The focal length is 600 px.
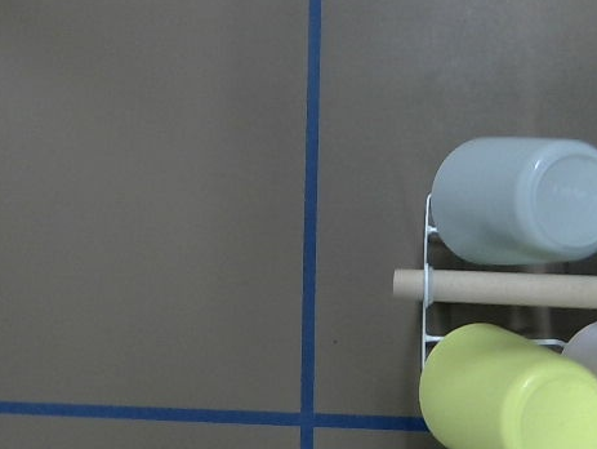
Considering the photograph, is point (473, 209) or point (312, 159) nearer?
point (473, 209)

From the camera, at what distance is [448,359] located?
32.1cm

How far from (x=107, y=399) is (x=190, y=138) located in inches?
8.40

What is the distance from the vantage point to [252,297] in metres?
0.458

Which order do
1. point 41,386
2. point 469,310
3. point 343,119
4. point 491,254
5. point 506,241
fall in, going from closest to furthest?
point 506,241 < point 491,254 < point 469,310 < point 343,119 < point 41,386

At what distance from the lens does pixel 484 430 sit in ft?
0.891

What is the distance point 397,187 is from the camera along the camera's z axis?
0.442 metres

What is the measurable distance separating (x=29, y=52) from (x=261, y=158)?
0.228 m

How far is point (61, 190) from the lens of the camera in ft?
1.654

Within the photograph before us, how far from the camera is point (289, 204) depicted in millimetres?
460

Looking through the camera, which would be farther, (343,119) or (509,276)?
(343,119)

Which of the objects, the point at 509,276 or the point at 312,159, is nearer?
the point at 509,276

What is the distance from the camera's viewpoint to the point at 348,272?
1.456 feet

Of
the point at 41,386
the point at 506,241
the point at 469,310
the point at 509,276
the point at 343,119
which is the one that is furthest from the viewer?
the point at 41,386

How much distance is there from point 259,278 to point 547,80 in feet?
0.852

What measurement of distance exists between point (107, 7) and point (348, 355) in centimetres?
34.9

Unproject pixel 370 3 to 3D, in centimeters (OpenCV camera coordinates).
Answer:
(5.6, -17.3, 46.1)

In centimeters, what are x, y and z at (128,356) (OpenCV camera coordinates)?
(-13.2, 10.3, 47.6)

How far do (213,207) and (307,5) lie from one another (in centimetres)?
17.6

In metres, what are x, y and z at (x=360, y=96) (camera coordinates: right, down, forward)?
(0.048, -0.099, 0.456)

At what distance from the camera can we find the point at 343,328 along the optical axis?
44.0 cm

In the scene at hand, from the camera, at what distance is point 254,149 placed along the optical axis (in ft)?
1.543

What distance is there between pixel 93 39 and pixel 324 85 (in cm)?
20.3
